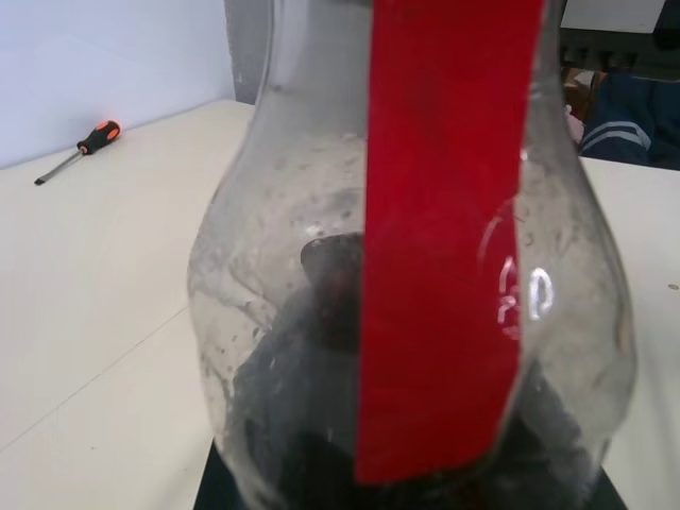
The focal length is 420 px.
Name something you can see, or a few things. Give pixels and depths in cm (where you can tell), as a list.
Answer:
- red label strip (446, 233): 7.0 cm
- dark drink (309, 426)

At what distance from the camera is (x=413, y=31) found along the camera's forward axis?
6.7 centimetres

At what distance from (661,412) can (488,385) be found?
0.227 meters

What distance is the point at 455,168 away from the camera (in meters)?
0.070

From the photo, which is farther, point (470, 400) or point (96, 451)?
point (96, 451)

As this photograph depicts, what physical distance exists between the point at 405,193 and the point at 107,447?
222mm

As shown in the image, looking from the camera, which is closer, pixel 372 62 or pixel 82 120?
pixel 372 62

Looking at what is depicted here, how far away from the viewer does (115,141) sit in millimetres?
604

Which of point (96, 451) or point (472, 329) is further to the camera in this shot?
point (96, 451)

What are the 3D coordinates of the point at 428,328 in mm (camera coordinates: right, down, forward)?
(14, 11, 67)

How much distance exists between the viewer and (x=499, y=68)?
0.223 feet

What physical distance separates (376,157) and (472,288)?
2.7 cm

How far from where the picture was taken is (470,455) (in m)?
0.059

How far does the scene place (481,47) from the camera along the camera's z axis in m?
0.067

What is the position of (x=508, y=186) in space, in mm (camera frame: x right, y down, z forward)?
(29, -12, 73)

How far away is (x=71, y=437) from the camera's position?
21.9cm

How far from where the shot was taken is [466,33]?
0.217ft

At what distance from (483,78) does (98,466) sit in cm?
23.9
